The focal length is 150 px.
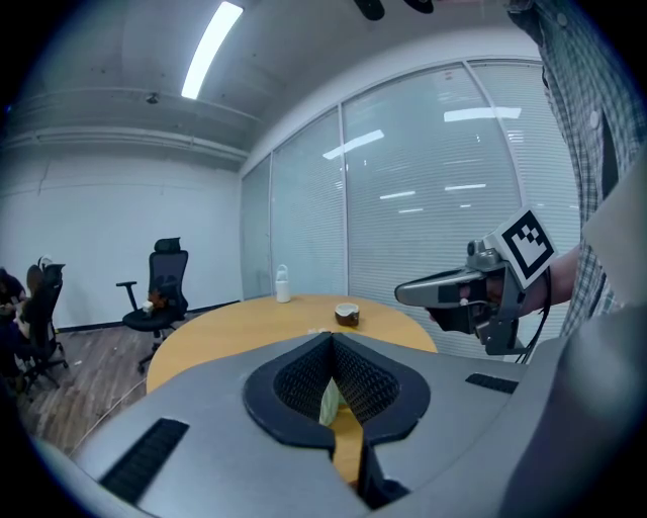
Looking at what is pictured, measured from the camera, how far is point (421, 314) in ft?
2.580

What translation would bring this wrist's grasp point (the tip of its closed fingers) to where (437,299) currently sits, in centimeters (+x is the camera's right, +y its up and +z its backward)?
(11.0, 0.7, -3.2)

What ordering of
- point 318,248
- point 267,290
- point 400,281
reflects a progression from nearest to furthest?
point 400,281 → point 318,248 → point 267,290

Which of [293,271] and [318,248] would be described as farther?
[293,271]

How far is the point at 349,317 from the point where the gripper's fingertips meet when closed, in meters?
0.476

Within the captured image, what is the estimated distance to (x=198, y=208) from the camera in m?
2.028

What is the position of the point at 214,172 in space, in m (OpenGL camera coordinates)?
(-2.027, 1.523, -2.149)

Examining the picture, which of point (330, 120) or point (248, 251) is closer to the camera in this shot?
point (330, 120)

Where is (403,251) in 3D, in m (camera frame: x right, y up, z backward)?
(0.453, 0.036, -0.857)

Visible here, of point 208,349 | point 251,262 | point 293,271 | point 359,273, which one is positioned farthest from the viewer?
point 251,262

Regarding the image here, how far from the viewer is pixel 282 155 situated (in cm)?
157.2

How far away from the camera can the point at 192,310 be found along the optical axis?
6.464 ft

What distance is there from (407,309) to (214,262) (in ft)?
9.184

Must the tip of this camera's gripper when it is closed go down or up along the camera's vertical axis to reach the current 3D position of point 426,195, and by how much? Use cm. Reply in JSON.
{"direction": "up", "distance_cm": 40.6}

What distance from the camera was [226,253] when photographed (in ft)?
7.792

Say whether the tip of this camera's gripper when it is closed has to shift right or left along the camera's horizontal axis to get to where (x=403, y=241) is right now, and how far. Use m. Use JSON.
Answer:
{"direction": "right", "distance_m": 0.445}

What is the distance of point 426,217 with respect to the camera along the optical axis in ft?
2.500

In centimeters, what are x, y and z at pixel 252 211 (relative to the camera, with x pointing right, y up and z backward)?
(-113.2, 68.0, -208.6)

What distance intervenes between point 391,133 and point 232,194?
8.865 ft

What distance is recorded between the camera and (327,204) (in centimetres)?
119.6

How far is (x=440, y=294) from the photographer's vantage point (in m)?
0.140

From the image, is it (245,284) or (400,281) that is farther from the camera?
(245,284)

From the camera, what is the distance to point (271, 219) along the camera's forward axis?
1742 millimetres

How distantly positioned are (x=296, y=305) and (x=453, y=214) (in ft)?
3.242

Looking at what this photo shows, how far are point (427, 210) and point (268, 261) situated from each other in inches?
67.53

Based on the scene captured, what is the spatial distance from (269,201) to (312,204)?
2.544 feet

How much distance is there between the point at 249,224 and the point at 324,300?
1.905 metres
